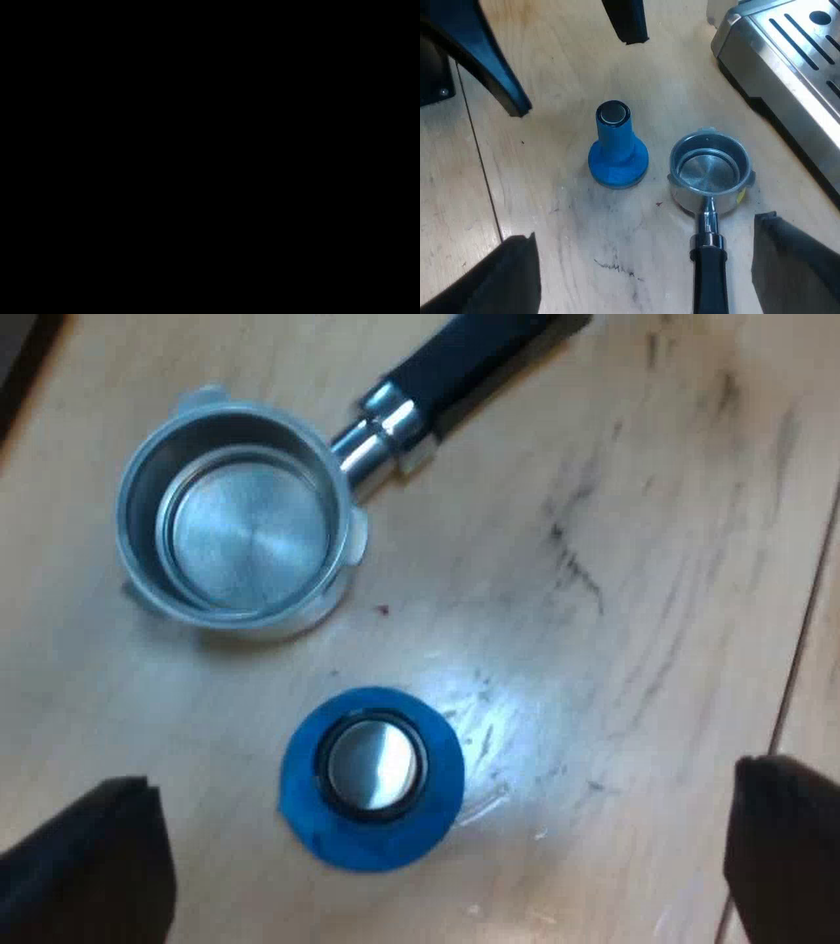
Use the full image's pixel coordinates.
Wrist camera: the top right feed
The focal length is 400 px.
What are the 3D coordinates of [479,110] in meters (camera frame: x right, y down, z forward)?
(-0.147, -0.051, 0.378)

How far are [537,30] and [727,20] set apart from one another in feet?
0.66

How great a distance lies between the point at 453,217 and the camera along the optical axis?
320mm

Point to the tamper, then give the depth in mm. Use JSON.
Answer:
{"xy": [617, 147], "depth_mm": 297}

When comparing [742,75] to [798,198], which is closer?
[798,198]

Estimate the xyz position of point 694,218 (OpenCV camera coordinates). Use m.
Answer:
(0.046, 0.043, 0.314)

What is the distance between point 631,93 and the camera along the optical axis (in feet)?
1.26

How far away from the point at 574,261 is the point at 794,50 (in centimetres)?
24.2

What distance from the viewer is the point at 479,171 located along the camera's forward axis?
1.123 ft

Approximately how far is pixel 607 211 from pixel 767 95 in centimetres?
16.3

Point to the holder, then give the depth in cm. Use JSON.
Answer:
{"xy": [708, 170], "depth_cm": 31.2}

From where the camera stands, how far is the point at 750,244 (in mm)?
301

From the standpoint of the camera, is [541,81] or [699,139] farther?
[541,81]

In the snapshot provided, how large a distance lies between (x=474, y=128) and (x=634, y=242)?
0.18m

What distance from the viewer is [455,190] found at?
1.094 feet

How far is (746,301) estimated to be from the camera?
0.921 feet

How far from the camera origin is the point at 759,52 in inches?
13.12

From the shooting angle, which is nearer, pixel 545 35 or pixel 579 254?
pixel 579 254

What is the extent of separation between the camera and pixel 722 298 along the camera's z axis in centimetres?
25.9
